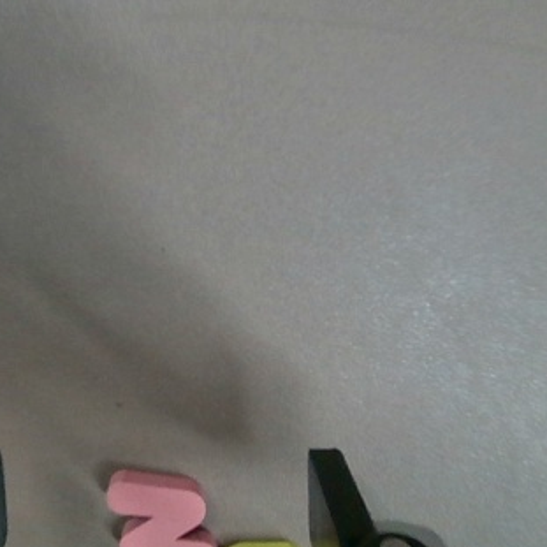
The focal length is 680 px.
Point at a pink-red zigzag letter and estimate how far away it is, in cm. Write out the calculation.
Pixel: (164, 542)
Edge pixels: (120, 546), (200, 525)
Span in the image = sqrt((200 - 120)^2 + (546 - 525)^2) = 83 px
Actual span ≈ 2.1 cm
Depth = focal length * actual span / span in the image = 680 * 2.1 / 83 = 17.2 cm
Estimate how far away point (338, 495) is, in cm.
13.0
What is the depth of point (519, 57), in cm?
17.7
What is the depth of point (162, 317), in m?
0.180
